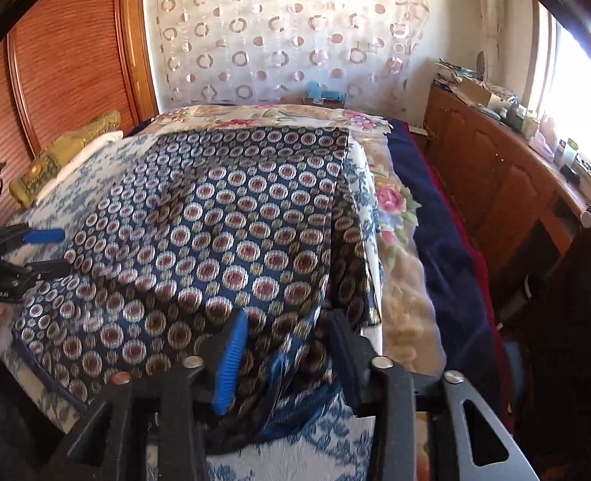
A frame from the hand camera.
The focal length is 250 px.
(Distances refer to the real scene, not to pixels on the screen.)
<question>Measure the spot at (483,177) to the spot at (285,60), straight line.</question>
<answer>approximately 1.62 metres</answer>
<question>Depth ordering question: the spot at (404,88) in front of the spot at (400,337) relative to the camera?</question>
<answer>nope</answer>
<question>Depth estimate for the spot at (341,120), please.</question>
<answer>approximately 1.22 metres</answer>
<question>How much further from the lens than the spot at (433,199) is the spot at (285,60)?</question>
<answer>approximately 0.83 metres</answer>
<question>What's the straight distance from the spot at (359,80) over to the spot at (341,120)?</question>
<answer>approximately 0.81 metres</answer>
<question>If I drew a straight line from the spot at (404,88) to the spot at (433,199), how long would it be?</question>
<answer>approximately 1.46 metres</answer>
